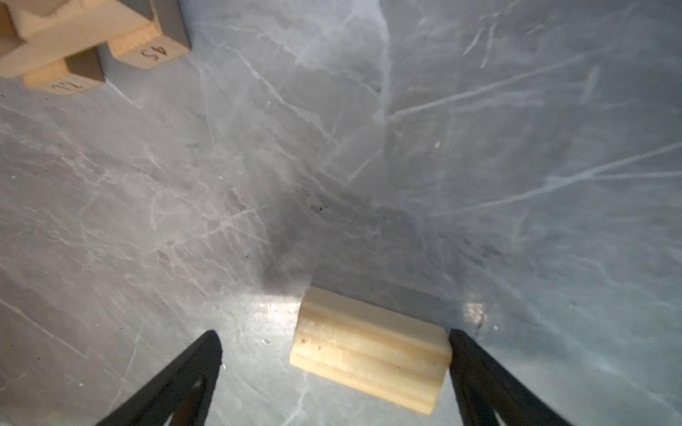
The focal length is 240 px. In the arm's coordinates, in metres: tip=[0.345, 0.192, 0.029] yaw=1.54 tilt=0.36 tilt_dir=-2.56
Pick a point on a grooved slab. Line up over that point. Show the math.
Grooved slab: pixel (368, 350)
Spot straight below the gripper: (330, 343)
Gap right in the image: about 0.015 m
Gap up in the image: about -0.001 m
Image right, in the arm's axes = (cos(yaw), sin(yaw)) = (cos(1.54), sin(1.54)) = (0.031, 1.000)
Image up, in the arm's axes = (-sin(yaw), cos(yaw)) = (-1.000, 0.031)
Move = gap right * image right + gap up * image up = 0.015 * (0.031, 1.000) + (-0.001) * (-1.000, 0.031) = (0.001, 0.015) m
Goal = tip + move = (0.345, 0.192) + (0.001, 0.015) = (0.346, 0.207) m
Length of the move = sqrt(0.001^2 + 0.015^2) = 0.015 m
Lined up before the move (within 0.02 m)? 0.015 < 0.02, so yes
